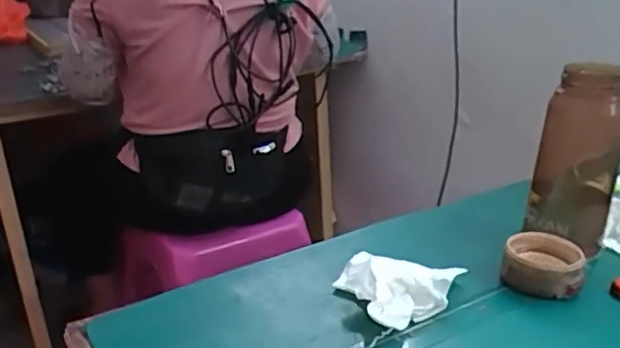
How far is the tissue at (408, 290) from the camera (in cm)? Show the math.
Edges: (332, 283), (448, 303)
Actual size ≈ 10.7 cm
Size in pixels = √((448 - 332)² + (303 - 283)²) = 118 px
Focal length ≈ 610 px
Distance = focal length · actual size / size in pixels = 610 · 10.7 / 118 = 55.3 cm
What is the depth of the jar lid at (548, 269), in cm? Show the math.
Edges: (501, 265), (586, 265)
Actual size ≈ 8.1 cm
Size in pixels = 586 - 501 = 85 px
Distance = focal length · actual size / size in pixels = 610 · 8.1 / 85 = 58.1 cm
